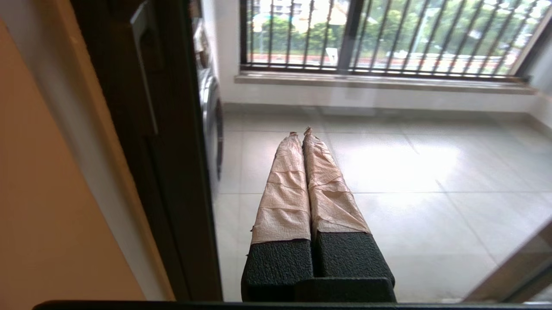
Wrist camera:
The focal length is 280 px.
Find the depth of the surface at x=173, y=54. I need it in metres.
The surface at x=173, y=54 sits about 0.283 metres away.
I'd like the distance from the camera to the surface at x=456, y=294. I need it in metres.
I'd estimate 1.204 metres.
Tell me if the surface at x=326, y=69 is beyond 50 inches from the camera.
Yes.
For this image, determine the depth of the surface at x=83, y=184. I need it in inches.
Maybe 10.5 inches.
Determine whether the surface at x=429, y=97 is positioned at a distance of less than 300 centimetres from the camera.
Yes.
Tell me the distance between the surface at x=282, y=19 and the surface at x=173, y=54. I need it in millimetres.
1783 millimetres or so.
